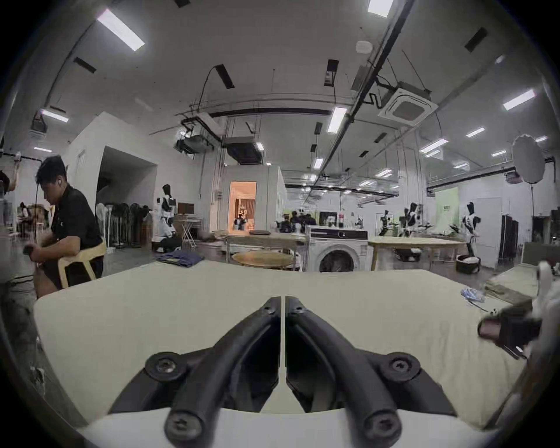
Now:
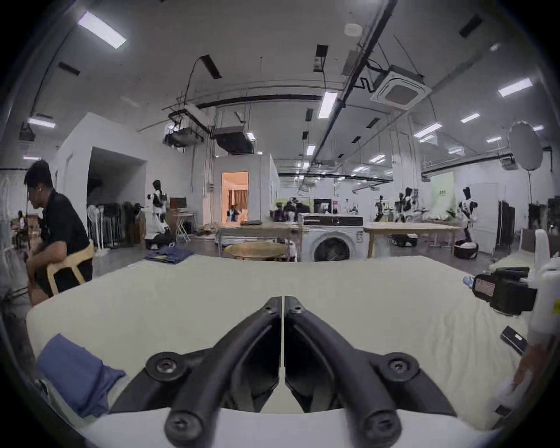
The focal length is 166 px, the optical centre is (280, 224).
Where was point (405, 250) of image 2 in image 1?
[408, 264]
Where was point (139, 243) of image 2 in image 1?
[145, 244]
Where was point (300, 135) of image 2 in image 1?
[308, 147]
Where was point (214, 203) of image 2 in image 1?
[221, 210]
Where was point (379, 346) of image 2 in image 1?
[380, 347]
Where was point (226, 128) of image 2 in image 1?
[237, 138]
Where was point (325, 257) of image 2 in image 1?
[330, 268]
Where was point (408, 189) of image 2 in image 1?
[413, 204]
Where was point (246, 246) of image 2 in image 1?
[252, 255]
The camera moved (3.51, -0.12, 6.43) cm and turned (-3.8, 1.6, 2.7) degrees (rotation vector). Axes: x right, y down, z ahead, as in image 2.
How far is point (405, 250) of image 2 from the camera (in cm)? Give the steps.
Match in image 1: (408, 264)
Lens distortion: too large to triangulate
Depth ≈ 333.5 cm
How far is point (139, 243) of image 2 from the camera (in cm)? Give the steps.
Match in image 1: (145, 244)
Lens distortion: too large to triangulate
Depth ≈ 343.4 cm
